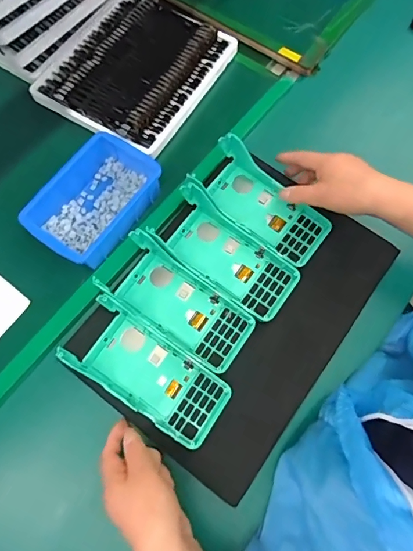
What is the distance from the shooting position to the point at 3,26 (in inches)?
20.15

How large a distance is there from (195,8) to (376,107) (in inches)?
17.43

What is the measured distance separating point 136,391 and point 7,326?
0.162m

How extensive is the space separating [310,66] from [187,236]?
0.312 metres

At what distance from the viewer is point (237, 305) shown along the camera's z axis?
18.40 inches

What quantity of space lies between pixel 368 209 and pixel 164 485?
334 millimetres

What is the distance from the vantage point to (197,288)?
1.574ft

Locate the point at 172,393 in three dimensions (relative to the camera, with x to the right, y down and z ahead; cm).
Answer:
(-3.6, 12.5, 44.9)

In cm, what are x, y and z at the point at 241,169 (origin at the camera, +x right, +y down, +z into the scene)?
(4.6, -13.7, 52.0)

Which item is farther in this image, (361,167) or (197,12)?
(197,12)

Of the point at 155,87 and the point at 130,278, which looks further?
the point at 155,87

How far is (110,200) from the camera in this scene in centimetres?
50.6

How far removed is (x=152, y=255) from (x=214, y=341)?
12.4 centimetres

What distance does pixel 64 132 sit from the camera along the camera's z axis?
59.8cm

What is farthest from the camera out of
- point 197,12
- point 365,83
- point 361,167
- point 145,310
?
point 365,83

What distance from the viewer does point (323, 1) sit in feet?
2.034

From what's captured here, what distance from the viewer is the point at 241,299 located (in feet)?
1.551

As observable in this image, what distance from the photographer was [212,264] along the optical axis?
48.6 cm

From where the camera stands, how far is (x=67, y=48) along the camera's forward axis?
571 mm

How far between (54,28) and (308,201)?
42.6 centimetres

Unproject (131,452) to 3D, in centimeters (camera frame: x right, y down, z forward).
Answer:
(-7.1, 16.9, 40.7)

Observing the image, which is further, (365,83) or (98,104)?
(365,83)

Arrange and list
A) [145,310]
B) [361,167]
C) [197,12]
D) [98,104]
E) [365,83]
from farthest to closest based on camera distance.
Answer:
[365,83], [197,12], [98,104], [145,310], [361,167]
